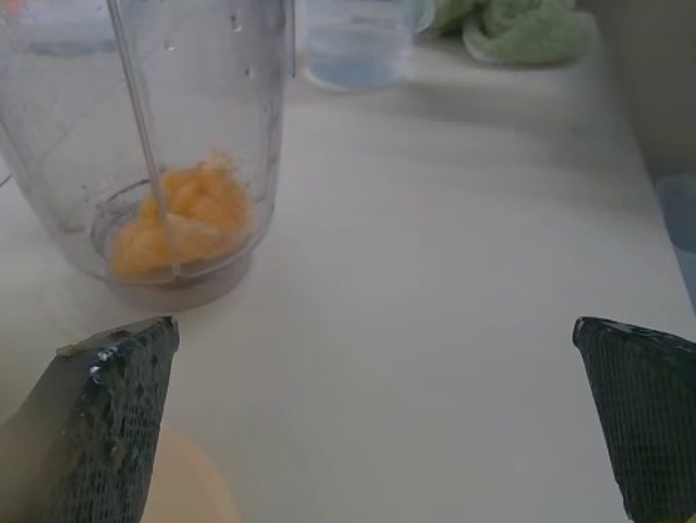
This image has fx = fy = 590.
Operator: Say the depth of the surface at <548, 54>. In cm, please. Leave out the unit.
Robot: 48.2
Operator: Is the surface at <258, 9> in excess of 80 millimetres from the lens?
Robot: yes
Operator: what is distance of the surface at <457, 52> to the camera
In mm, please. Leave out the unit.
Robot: 519
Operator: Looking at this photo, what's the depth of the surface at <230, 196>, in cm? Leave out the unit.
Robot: 23.5
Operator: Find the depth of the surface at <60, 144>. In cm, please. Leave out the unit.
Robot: 19.2
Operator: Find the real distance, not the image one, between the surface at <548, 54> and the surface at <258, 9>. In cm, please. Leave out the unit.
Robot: 34.9
